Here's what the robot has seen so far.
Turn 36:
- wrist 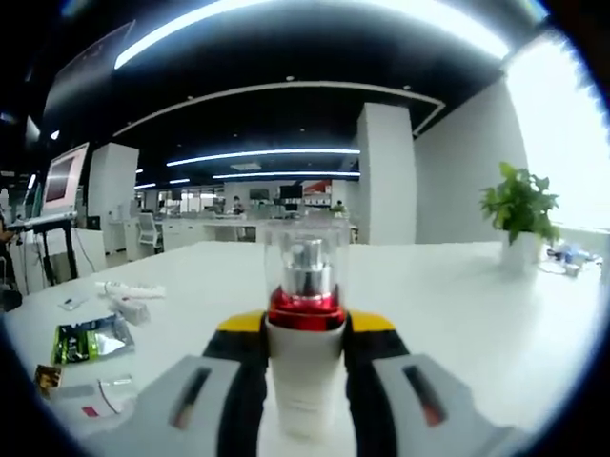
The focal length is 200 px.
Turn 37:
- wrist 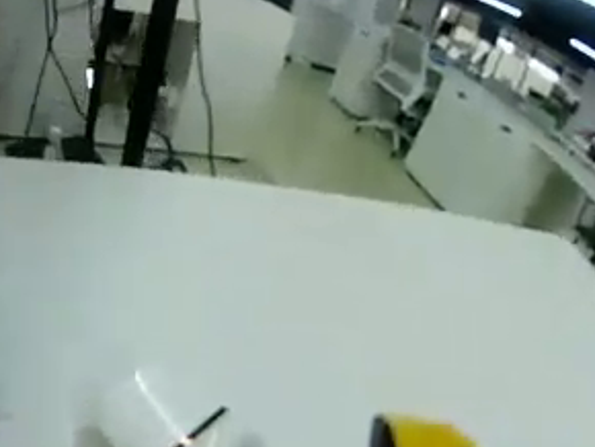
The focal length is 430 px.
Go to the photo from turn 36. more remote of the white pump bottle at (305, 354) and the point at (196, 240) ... point at (196, 240)
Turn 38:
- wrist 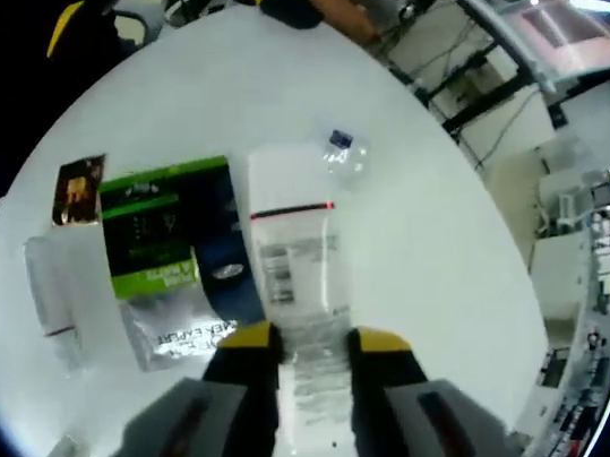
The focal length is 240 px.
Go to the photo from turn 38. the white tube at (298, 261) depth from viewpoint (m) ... 0.10
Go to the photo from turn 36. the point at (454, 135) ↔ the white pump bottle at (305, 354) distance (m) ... 3.27
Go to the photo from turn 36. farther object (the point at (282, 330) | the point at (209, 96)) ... point at (209, 96)
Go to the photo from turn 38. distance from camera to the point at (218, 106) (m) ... 0.19
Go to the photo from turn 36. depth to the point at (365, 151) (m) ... 2.62
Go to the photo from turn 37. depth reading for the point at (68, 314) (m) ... 0.18
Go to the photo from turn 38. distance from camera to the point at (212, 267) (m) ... 0.17
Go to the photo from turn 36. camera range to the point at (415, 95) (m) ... 2.05
